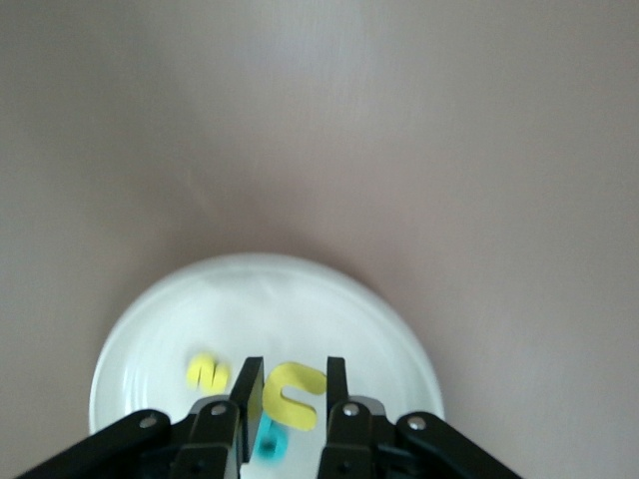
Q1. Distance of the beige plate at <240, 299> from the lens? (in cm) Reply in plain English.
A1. From where the picture was taken, the beige plate at <240, 299> is about 21.7 cm away.

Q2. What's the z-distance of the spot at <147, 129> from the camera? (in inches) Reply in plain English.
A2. The camera is separated from the spot at <147, 129> by 8.4 in.

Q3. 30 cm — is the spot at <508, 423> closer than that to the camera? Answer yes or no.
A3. Yes

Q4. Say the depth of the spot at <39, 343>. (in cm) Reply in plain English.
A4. Measured from the camera, the spot at <39, 343> is 23.8 cm away.

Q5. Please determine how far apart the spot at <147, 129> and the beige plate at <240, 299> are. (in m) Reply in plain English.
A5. The real-world distance between the spot at <147, 129> and the beige plate at <240, 299> is approximately 0.108 m.

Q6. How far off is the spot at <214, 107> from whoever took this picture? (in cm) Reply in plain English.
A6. Along the camera's viewing axis, the spot at <214, 107> is 20.9 cm out.

